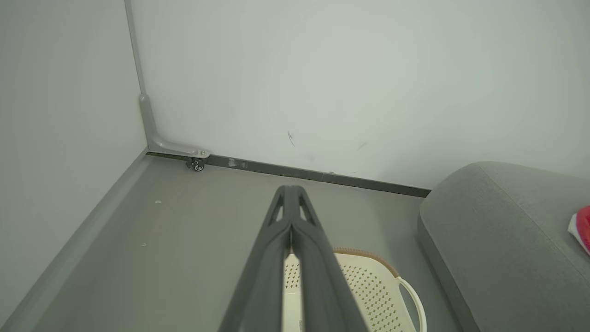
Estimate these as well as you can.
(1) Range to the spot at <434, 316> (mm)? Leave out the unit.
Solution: 573
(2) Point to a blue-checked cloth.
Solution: no blue-checked cloth in view
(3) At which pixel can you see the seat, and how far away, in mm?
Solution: <498, 222>, 486 mm
